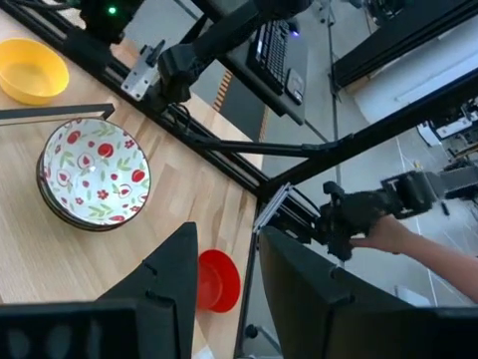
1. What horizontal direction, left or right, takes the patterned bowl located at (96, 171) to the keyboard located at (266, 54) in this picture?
Right.
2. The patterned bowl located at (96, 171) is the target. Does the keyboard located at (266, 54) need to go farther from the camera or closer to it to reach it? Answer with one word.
Closer.
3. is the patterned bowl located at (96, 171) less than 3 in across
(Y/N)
N.
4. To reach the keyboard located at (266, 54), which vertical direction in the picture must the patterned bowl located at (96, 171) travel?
Up.
